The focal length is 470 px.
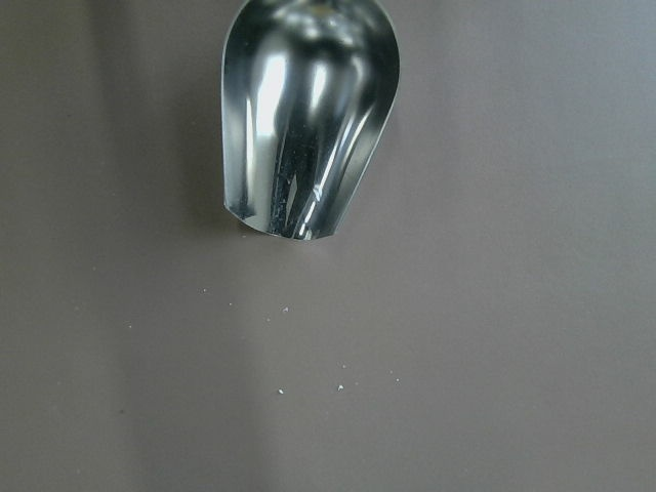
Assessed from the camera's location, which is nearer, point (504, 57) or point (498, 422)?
point (504, 57)

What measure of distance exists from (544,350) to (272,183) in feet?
0.675

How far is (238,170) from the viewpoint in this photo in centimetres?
27.5

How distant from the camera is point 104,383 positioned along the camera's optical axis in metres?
0.309

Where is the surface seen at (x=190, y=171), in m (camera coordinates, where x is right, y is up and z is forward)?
(-0.087, 0.046, 0.297)

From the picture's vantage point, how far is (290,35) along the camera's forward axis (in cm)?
25.8

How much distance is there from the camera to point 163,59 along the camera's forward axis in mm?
291

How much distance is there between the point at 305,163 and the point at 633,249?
0.217m

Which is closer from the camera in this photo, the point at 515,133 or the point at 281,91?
the point at 281,91

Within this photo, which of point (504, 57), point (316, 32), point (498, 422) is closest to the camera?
point (316, 32)

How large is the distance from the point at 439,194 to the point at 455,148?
0.099ft

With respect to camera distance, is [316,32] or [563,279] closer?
[316,32]

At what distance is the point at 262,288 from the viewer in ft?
0.999

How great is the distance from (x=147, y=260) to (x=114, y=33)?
14.1 cm

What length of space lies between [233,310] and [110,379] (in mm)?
93

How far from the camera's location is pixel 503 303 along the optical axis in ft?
1.005

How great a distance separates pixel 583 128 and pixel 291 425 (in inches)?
10.51

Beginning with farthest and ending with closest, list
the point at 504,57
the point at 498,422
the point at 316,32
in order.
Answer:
the point at 498,422 → the point at 504,57 → the point at 316,32

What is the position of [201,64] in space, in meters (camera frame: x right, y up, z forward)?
(-0.079, 0.111, 0.291)

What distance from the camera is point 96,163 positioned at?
0.972 feet

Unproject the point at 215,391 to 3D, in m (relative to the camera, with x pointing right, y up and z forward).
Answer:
(-0.074, -0.096, 0.310)

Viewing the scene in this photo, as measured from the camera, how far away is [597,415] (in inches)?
12.35

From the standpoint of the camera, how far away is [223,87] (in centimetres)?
26.1
